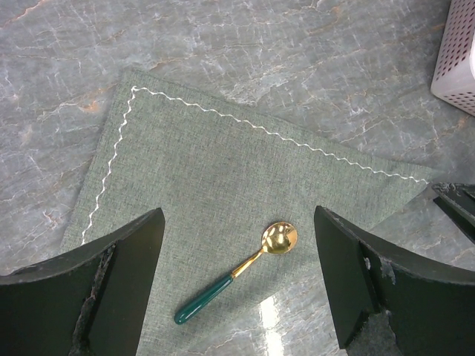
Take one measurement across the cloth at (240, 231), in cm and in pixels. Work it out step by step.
True span ≈ 29.7 cm
Endpoints: (206, 335), (279, 119)
Span in pixels = √((279 − 206)² + (335 − 119)²) = 228 px
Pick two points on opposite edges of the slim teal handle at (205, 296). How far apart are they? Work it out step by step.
True span ≈ 8.4 cm
Endpoints: (174, 321), (231, 277)
Span in pixels = √((231 − 174)² + (321 − 277)²) = 72 px
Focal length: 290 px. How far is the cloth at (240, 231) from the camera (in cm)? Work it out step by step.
Depth = focal length × true span ÷ span in pixels = 290 × 29.7 ÷ 228 = 37.8 cm
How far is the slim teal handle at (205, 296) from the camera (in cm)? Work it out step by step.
Depth = focal length × true span ÷ span in pixels = 290 × 8.4 ÷ 72 = 33.8 cm
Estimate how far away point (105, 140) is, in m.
0.351
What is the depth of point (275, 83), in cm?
41.3
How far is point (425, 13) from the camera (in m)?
0.491
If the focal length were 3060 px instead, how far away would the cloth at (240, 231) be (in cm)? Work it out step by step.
Depth = focal length × true span ÷ span in pixels = 3060 × 29.7 ÷ 228 = 398.6 cm
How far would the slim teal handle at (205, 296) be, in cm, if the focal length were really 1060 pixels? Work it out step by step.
Depth = focal length × true span ÷ span in pixels = 1060 × 8.4 ÷ 72 = 123.7 cm
